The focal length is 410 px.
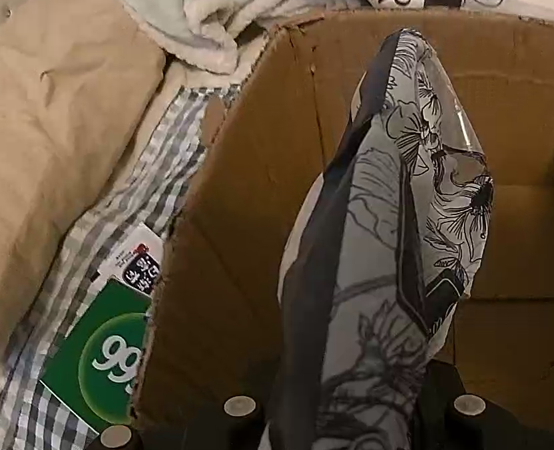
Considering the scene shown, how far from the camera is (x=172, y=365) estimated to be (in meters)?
0.13

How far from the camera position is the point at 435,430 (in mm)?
69

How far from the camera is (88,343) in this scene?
0.20 meters

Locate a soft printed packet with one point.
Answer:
[389,275]

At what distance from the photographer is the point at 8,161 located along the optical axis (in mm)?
298

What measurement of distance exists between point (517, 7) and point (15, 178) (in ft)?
1.55

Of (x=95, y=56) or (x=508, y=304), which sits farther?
(x=95, y=56)

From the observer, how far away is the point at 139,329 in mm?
200

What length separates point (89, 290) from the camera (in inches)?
11.69

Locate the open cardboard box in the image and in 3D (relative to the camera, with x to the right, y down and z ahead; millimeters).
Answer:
[509,235], at (169, 8, 267)

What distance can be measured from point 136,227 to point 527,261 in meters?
0.31

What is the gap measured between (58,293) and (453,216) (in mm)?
309

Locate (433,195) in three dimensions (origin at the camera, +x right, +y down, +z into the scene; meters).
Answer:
(0.036, -0.007, 0.090)

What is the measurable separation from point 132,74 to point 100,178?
142 millimetres

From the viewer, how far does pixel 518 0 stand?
0.979 feet

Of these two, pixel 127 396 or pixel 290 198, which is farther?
pixel 290 198

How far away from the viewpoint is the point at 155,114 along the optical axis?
0.44 m

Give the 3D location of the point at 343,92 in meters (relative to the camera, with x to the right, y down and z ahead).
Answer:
(0.042, -0.089, 0.262)

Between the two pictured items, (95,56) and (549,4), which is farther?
(95,56)
